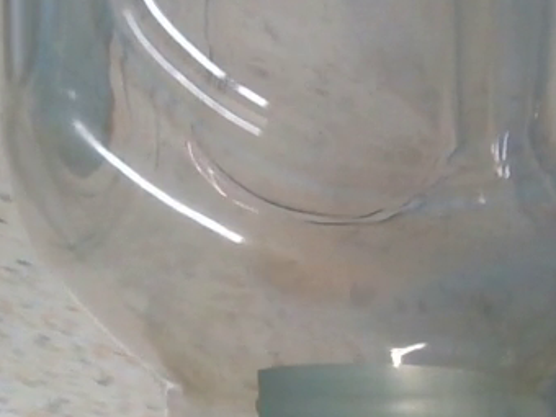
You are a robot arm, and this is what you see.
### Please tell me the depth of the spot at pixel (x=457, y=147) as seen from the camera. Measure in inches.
8.1in

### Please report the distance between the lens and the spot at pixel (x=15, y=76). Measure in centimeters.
23.5cm

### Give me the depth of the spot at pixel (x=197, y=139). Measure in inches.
8.6in

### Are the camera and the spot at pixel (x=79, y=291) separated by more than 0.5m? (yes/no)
No

